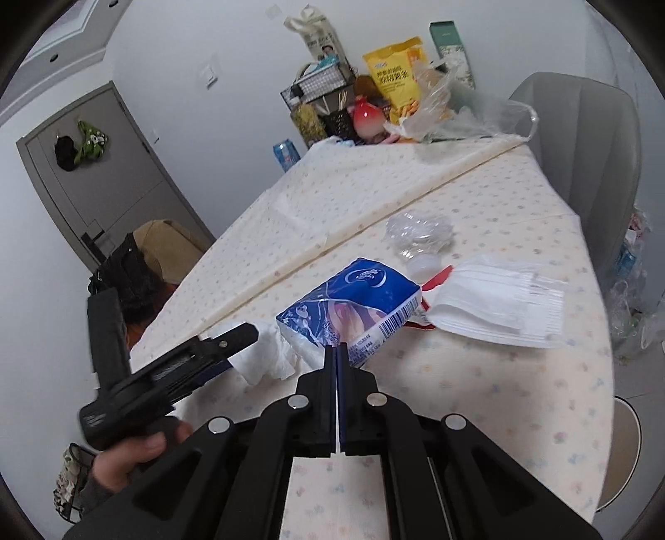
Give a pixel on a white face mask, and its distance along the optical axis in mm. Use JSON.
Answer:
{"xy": [498, 303], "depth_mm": 141}

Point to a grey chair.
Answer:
(582, 145)

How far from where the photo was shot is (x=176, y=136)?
3.948ft

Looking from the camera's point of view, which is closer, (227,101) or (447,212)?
(447,212)

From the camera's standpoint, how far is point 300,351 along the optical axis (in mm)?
143

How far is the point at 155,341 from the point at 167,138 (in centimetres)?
158.1

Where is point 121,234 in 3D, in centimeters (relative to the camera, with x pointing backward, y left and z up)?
(-121.2, 136.6, 33.0)

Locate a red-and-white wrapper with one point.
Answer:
[437, 278]

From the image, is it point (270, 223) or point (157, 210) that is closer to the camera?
point (270, 223)

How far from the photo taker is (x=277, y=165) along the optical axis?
118.9 cm

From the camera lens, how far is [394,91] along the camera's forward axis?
0.586m

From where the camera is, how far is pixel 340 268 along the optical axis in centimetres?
30.5

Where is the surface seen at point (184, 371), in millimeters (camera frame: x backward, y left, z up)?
(-142, 98, -57)

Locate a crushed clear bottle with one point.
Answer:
(420, 232)

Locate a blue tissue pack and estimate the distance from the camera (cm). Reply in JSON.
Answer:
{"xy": [357, 303], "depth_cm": 14.3}

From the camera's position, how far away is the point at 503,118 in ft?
1.095

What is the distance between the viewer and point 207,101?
3.207ft

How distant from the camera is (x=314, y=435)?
71mm

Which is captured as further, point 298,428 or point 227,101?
point 227,101

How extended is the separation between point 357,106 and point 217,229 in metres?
1.471

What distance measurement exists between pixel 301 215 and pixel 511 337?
41.0 cm

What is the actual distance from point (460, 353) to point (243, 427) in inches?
6.34

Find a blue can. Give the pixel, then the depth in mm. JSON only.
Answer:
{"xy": [286, 154], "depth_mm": 685}
